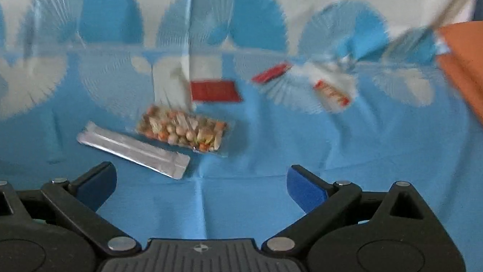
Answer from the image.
In this wrist-camera shot, is the long silver sachet at <133, 150> to the right or the left of the flat red packet at <215, 91>? Left
Within the camera frame, is the long silver sachet at <133, 150> situated up or down from the flat red packet at <215, 91>? Down
